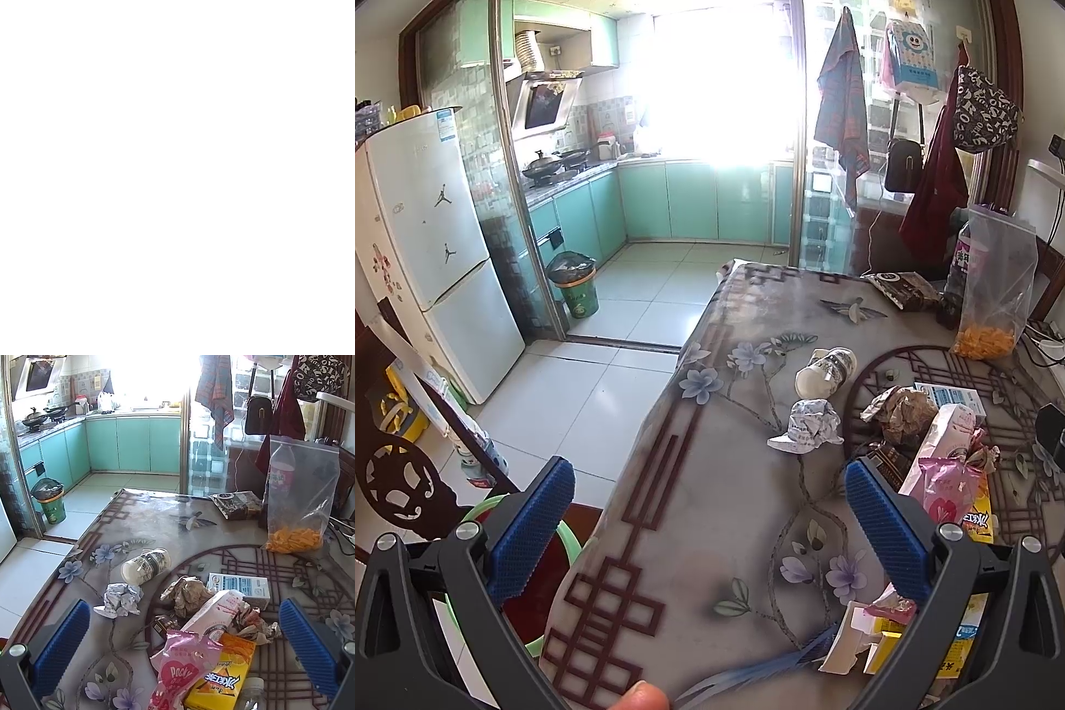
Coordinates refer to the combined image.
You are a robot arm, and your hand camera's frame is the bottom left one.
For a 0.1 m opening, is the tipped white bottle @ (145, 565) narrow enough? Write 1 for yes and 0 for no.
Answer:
1
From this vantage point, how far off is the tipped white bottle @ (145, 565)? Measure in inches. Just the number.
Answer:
16.8
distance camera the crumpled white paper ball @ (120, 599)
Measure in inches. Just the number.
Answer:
14.1
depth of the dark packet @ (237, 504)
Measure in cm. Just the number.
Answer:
64.0
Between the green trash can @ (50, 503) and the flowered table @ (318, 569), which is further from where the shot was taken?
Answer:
green trash can
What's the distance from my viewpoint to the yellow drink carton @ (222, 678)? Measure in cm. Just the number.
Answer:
24.5
